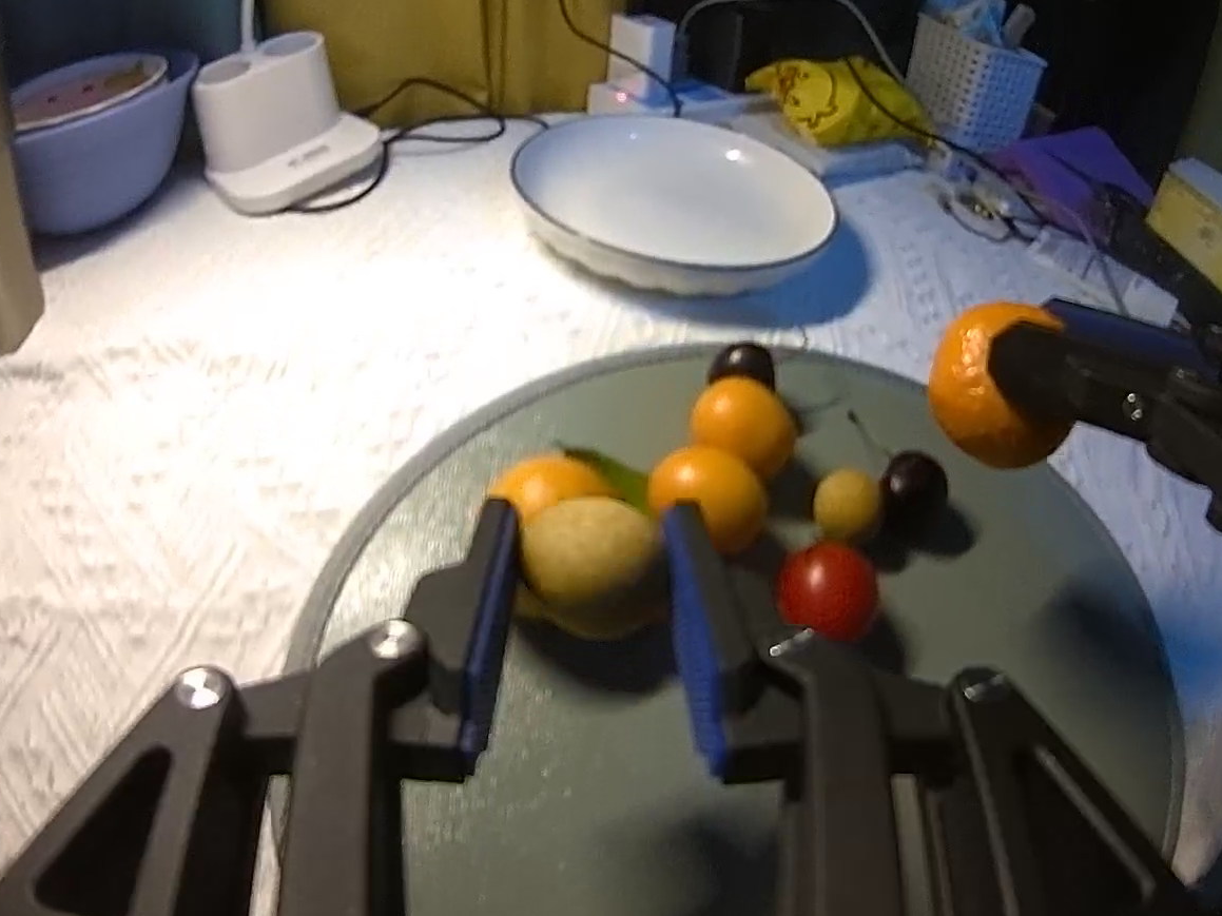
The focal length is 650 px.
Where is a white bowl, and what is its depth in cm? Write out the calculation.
Position in the image: (664, 205)
Edges: (511, 181), (834, 230)
Span in the image = √((834 - 511)² + (230 - 181)²) = 327 px
Real span ≈ 17.1 cm
Depth = focal length · real span / span in the image = 650 · 17.1 / 327 = 34.0 cm
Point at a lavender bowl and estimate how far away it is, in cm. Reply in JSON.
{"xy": [84, 172], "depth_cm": 25.5}
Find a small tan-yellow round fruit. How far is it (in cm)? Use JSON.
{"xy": [846, 500], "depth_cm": 19.2}
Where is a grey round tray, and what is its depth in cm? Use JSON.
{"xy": [588, 890], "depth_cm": 11.7}
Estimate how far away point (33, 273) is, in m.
0.234
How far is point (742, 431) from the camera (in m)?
0.201
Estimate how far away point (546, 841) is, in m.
0.126
